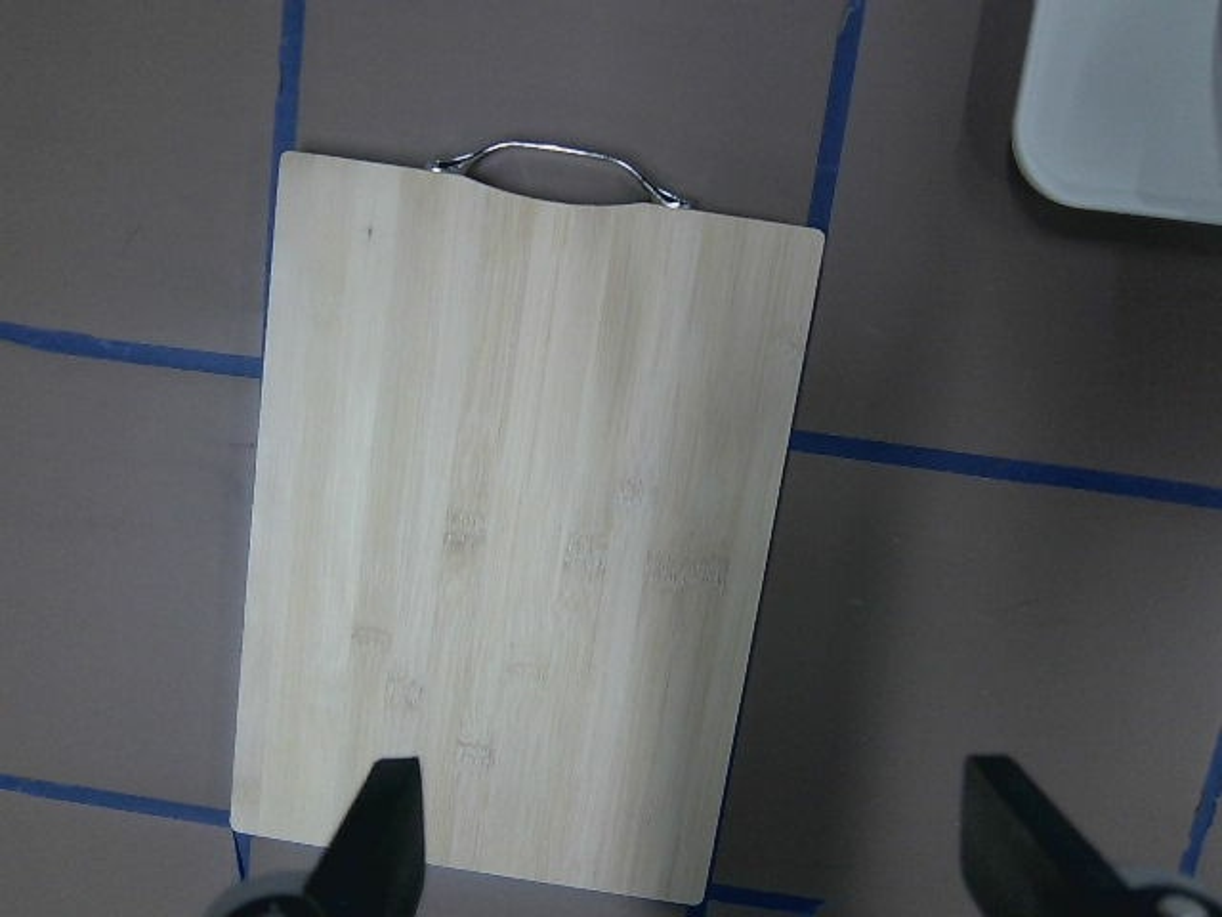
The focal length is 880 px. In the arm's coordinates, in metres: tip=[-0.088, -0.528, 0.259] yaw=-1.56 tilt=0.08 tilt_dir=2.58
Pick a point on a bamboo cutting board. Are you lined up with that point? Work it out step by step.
Bamboo cutting board: at (514, 535)
Where the gripper would land: (668, 492)
Offset right in the image ≈ -0.071 m
Offset up in the image ≈ -0.020 m
Image right, in the arm's axes = (cos(yaw), sin(yaw)) = (cos(-1.56), sin(-1.56)) = (0.011, -1.000)
Image up, in the arm's axes = (-sin(yaw), cos(yaw)) = (1.000, 0.011)
Move = offset right * image right + offset up * image up = -0.071 * (0.011, -1.000) + (-0.020) * (1.000, 0.011) = (-0.021, 0.071) m
New position = tip + move = (-0.088, -0.528) + (-0.021, 0.071) = (-0.109, -0.457) m
Length of the move = sqrt((-0.021)^2 + 0.071^2) = 0.074 m
Lined up (within 0.02 m)? 0.074 >= 0.02, so no
